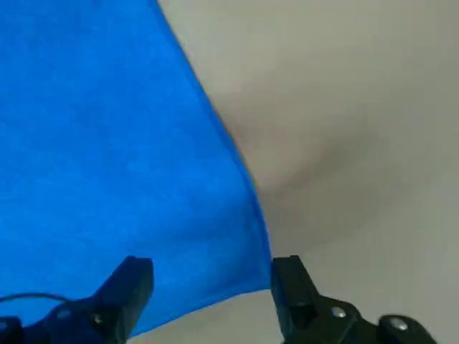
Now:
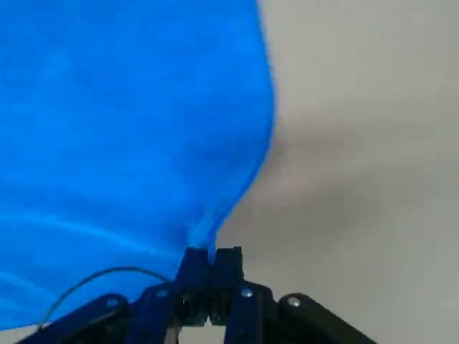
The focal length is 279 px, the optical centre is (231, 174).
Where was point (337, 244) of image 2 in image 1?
[319, 222]
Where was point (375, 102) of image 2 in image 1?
[316, 37]
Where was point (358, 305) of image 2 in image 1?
[364, 285]
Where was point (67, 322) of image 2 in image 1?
on the gripper
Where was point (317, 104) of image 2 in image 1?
[245, 58]
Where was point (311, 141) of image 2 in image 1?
[251, 106]
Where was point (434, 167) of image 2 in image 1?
[411, 100]
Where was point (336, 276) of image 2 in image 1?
[328, 258]
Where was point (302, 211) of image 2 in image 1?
[265, 193]
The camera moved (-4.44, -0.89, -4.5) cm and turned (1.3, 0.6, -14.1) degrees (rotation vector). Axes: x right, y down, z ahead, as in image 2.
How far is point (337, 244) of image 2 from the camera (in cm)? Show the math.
Match in image 1: (319, 222)
Lens distortion: small
Without the rotation = (319, 222) rotated by (-1.3, -0.6, 14.1) degrees = (301, 248)
Parallax in x = 301 - 337 = -36 px
Pixels from centre = 301 - 231 = 70 px
Depth = (focal length * move right - pixels from centre * move ahead) / parallax = (279 * (-4.44) - 70 * (-4.5)) / (-36) = (-1238.76 - (-315)) / (-36) = -923.76 / (-36) = 25.7 cm
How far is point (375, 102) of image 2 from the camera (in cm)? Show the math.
Match in image 1: (316, 37)
Lens distortion: small
Without the rotation = (316, 37) rotated by (-1.3, -0.6, 14.1) degrees = (342, 69)
Parallax in x = 342 - 375 = -33 px
Pixels from centre = 342 - 231 = 111 px
Depth = (focal length * move right - pixels from centre * move ahead) / parallax = (279 * (-4.44) - 111 * (-4.5)) / (-33) = (-1238.76 - (-499.5)) / (-33) = -739.26 / (-33) = 22.4 cm
